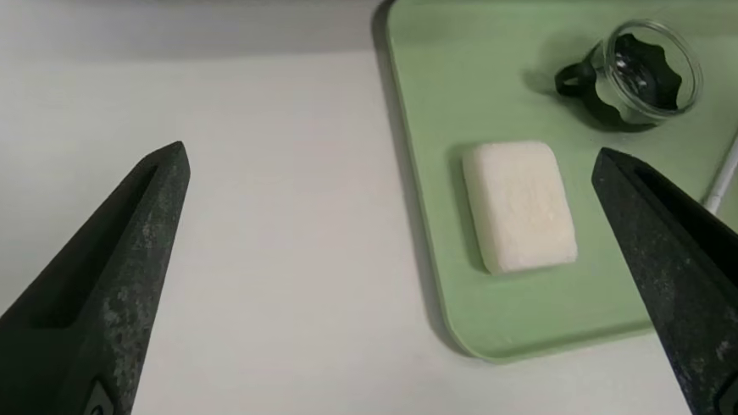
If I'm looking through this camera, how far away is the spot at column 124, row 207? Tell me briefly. 96 millimetres.
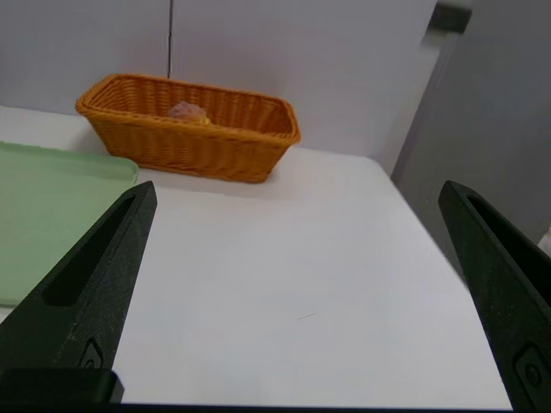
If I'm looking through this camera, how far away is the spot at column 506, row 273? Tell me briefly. 83 millimetres.
